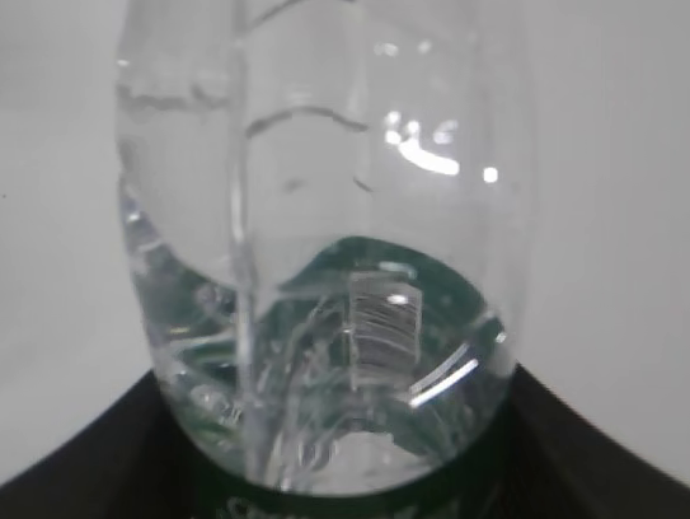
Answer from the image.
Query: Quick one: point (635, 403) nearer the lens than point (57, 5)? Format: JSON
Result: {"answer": false}
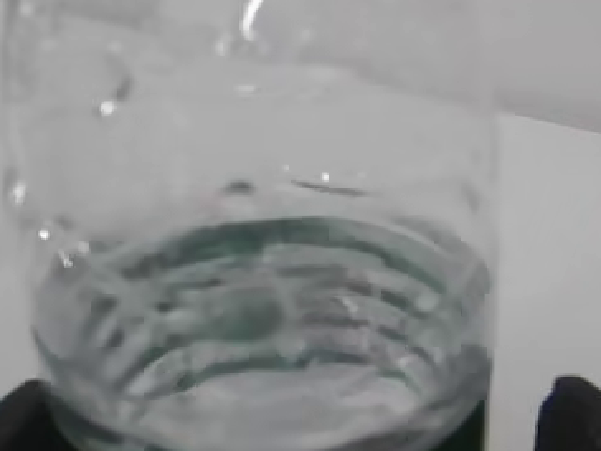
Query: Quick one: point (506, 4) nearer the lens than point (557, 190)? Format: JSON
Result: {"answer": false}
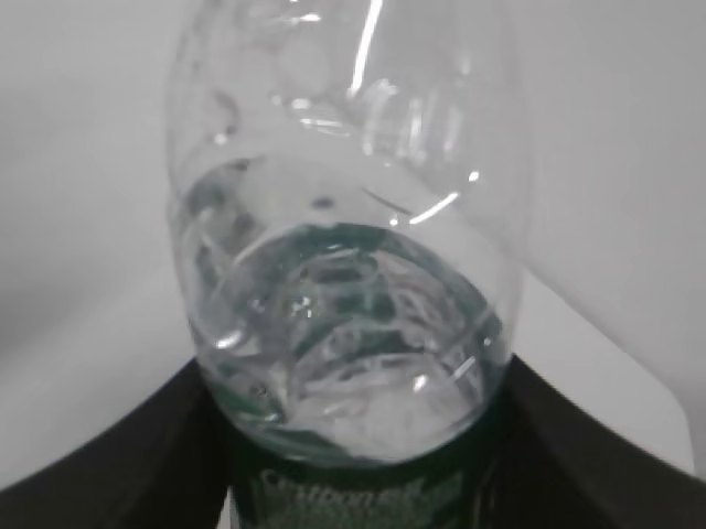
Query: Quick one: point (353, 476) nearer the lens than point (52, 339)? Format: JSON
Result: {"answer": true}
